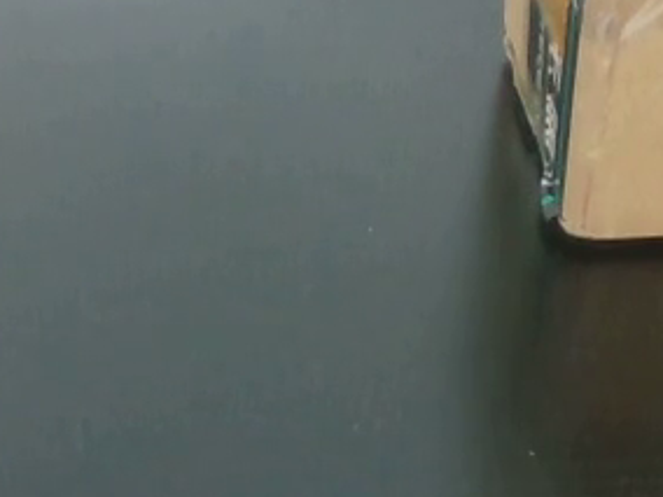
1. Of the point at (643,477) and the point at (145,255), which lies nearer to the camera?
That would be the point at (643,477).
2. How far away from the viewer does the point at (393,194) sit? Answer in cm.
That's 37.1 centimeters.
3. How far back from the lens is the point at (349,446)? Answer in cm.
Depth: 29.7 centimeters.
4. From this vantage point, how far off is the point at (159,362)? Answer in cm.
31.9 centimeters.
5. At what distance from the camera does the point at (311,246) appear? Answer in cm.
35.4 centimeters or so.
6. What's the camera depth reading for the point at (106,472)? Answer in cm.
Somewhere near 29.1 centimeters.
